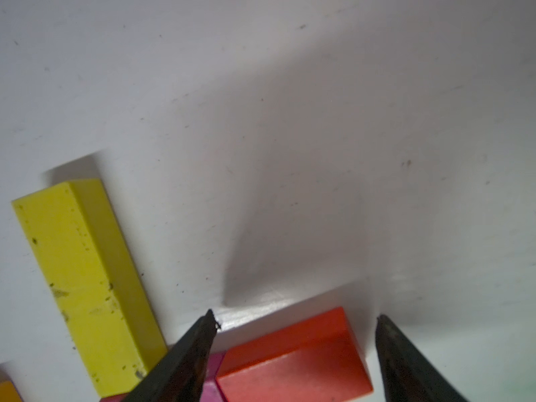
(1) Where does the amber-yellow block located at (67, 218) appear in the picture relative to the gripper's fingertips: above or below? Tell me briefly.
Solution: The amber-yellow block located at (67, 218) appears above the gripper's fingertips in the picture.
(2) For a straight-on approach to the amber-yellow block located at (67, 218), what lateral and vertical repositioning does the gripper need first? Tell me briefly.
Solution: Just 3.4 inches to the left and 1.7 inches up.
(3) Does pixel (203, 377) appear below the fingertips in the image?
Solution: Yes.
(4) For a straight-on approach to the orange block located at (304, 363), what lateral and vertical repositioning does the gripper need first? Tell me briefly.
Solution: Just 0.2 inches to the right and 0.3 inches down.
